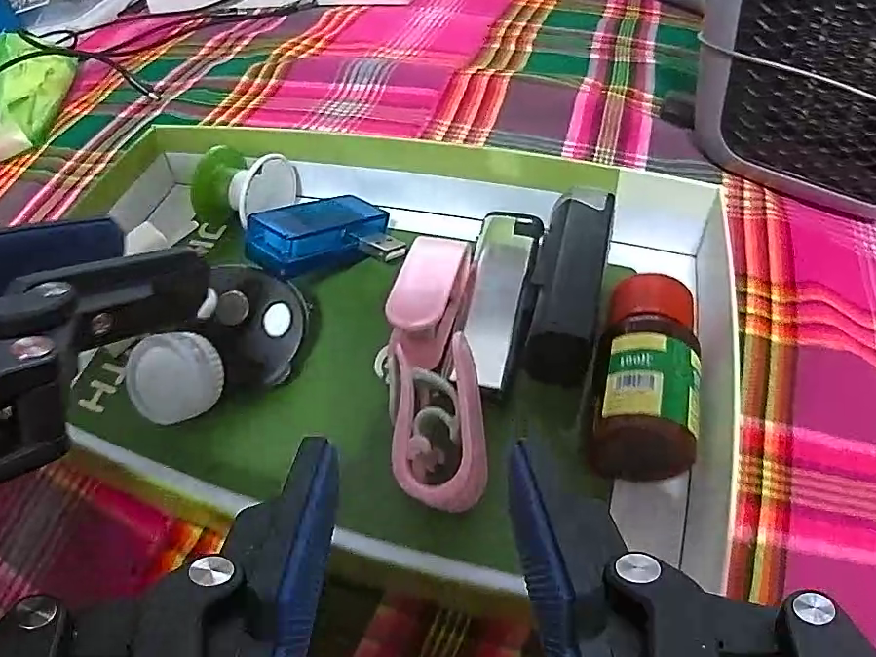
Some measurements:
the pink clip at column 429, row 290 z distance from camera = 7 in
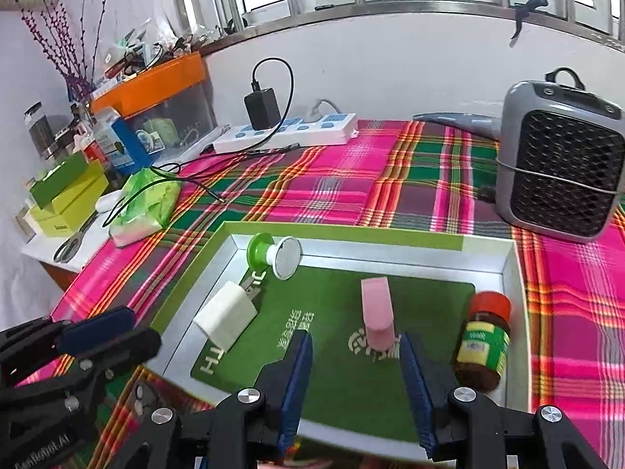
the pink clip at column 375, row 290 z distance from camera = 7 in
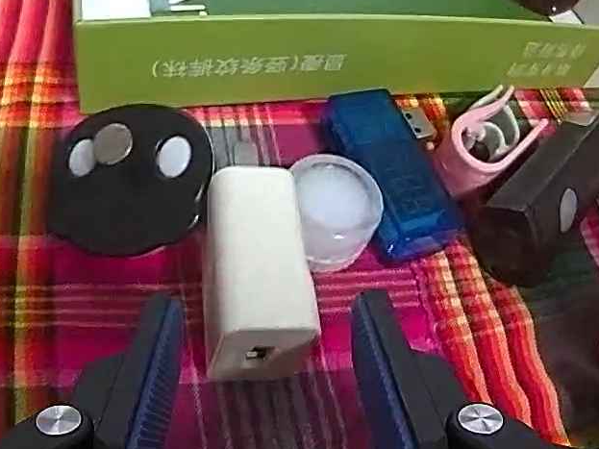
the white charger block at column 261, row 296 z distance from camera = 4 in
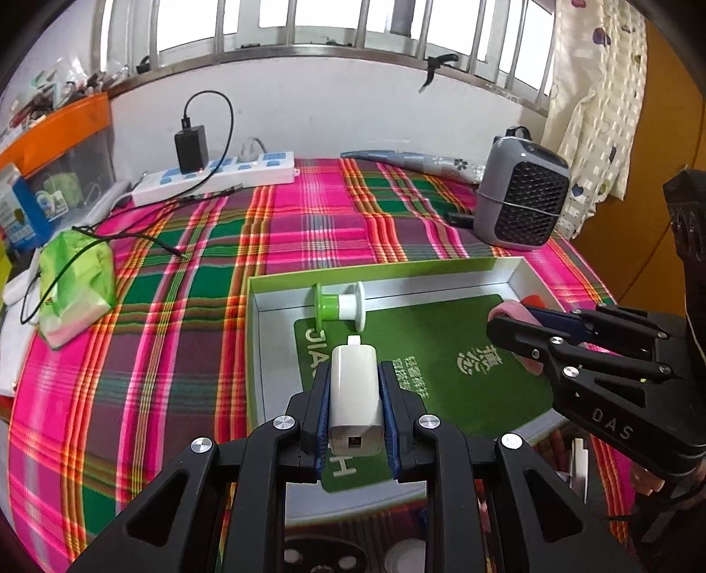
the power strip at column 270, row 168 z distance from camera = 13 in
